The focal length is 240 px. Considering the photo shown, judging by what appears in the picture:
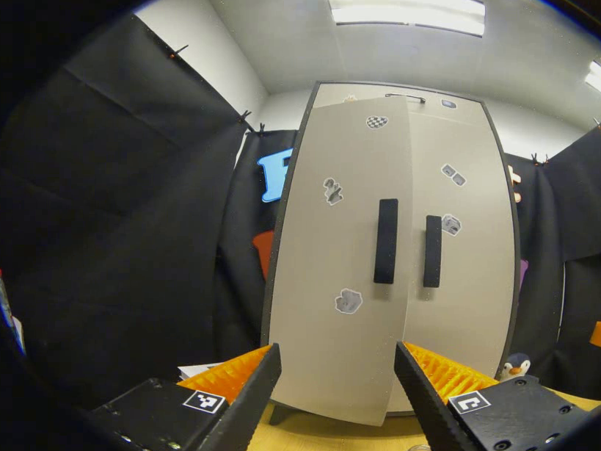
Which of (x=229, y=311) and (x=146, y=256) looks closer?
(x=146, y=256)

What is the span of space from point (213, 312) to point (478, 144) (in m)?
1.253

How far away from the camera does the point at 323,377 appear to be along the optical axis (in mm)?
329

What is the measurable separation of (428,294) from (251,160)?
1248 mm

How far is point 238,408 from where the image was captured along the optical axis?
0.214 ft

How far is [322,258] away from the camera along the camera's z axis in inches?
15.42

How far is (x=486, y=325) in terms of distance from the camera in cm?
31.3

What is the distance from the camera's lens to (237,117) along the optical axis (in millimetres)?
1230

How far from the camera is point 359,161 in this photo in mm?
414

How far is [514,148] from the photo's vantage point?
53.64 inches

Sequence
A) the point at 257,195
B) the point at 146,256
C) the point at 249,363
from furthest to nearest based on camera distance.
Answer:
the point at 257,195 > the point at 146,256 > the point at 249,363

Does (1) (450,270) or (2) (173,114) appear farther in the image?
(2) (173,114)

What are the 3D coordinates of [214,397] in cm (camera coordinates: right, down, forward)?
(-4.0, 7.5, 6.6)

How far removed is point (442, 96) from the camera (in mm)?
493

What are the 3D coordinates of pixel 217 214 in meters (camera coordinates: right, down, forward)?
(-0.418, -0.069, 1.140)

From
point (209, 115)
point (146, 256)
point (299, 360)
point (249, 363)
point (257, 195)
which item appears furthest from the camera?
point (257, 195)

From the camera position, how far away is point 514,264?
322mm

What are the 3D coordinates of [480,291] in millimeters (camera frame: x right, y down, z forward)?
(333, 138, 336)

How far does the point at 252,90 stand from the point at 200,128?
4.986ft

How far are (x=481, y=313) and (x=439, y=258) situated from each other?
167 millimetres

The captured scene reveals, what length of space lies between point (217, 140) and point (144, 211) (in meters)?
0.585

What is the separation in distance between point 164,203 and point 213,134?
0.485m

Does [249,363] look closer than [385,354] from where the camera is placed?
Yes
